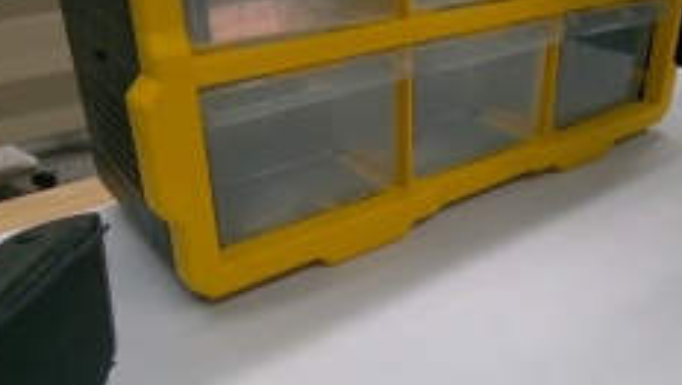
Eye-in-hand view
For this image, is the spot at x=45, y=27 less than 300 cm away from the camera?
[1] Yes
[2] No

1

For this image, is the spot at x=201, y=318 less than 60 cm away from the camera?
[1] Yes
[2] No

1

For this image, is the spot at x=489, y=236 less than 30 cm away from the camera?
[1] Yes
[2] No

2

For this image, is the spot at x=462, y=4 less than 10 cm away from the camera?
[1] Yes
[2] No

2

For this image, is the spot at x=221, y=277 less than 70 cm away from the camera?
[1] Yes
[2] No

1

For this image, is the spot at x=545, y=210 less than 80 cm away from the camera?
[1] No
[2] Yes

2

Range to the spot at x=66, y=80?
[1] 201.5 cm
[2] 133.8 cm

2

I want to know how far the spot at x=201, y=318 is from the spot at x=66, y=80.
[1] 55.9 cm
[2] 119.0 cm
[3] 26.3 cm
[4] 253.1 cm

2

